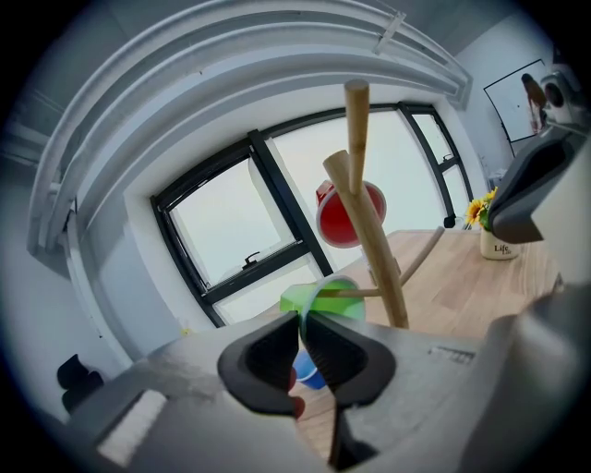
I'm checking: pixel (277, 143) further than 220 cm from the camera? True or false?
False.
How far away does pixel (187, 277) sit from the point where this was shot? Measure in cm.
About 81.9 cm.
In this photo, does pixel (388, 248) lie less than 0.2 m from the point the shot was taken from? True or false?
True.
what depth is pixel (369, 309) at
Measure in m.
About 0.353 m.
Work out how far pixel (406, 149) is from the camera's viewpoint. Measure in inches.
About 41.9 in.
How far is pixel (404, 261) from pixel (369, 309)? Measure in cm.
About 24.4 cm.
